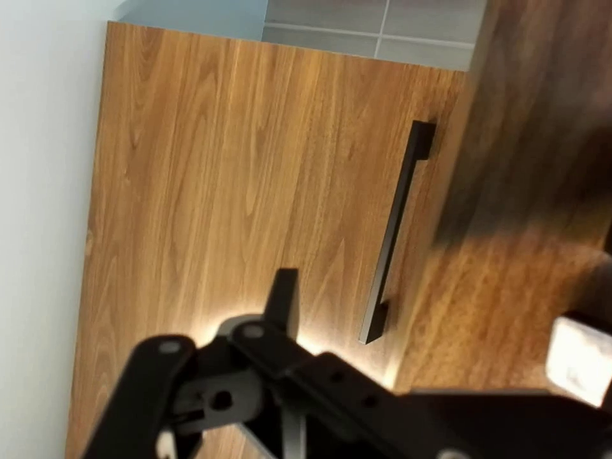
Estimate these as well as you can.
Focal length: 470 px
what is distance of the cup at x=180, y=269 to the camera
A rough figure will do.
I can't find the cup in this picture.

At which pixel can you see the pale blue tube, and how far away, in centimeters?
I can't spot any pale blue tube.

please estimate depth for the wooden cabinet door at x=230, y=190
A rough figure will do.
59 cm

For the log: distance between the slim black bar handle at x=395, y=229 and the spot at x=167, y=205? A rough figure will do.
36 cm

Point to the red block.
I can't tell, because I don't see any red block.

